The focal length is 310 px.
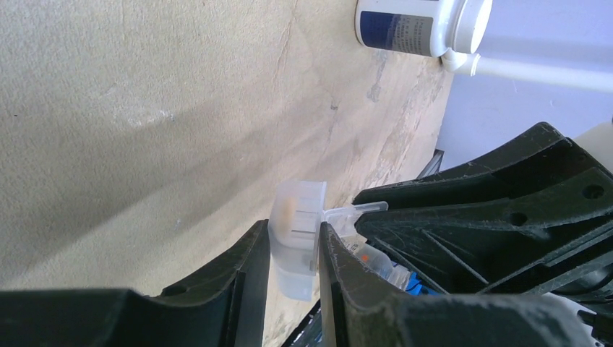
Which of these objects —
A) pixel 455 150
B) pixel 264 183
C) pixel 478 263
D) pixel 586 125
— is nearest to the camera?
pixel 478 263

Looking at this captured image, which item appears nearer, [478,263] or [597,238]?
[597,238]

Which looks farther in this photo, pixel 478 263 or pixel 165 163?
pixel 478 263

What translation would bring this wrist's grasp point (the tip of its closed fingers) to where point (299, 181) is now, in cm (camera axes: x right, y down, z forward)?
(0.2, -2.1, 0.7)

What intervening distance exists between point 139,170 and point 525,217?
183mm

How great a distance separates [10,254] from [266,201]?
14.0cm

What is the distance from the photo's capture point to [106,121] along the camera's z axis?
0.397 ft

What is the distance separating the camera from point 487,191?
0.180 meters

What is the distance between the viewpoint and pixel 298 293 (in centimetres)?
16.2

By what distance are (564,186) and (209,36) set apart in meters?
0.182

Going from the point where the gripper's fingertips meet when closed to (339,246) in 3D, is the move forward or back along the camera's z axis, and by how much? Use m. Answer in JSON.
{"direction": "back", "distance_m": 0.039}

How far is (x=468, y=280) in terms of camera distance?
0.581 feet

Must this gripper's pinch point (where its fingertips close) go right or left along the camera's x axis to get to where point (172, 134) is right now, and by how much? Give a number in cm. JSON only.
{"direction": "left", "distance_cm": 5.8}

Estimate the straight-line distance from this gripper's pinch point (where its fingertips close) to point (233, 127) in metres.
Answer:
0.069

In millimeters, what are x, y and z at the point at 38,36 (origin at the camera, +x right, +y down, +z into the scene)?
(-85, -43, 97)

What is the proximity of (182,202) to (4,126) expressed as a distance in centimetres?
8.0

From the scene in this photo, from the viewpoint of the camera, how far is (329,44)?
225 mm

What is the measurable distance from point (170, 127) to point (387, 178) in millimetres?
363

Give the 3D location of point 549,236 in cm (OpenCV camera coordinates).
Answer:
(12.0, 3.1, 15.5)

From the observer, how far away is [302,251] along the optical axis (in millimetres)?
145

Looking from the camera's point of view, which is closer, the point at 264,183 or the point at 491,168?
the point at 491,168

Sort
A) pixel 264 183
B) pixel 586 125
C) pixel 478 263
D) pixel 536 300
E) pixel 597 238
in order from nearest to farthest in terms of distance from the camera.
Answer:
1. pixel 536 300
2. pixel 597 238
3. pixel 478 263
4. pixel 264 183
5. pixel 586 125

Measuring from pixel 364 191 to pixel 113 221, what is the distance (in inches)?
5.40

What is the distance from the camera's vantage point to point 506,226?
152mm

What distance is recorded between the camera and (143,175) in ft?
0.465

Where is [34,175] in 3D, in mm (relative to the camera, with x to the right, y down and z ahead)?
(-97, 0, 108)

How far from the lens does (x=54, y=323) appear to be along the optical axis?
3.1 cm
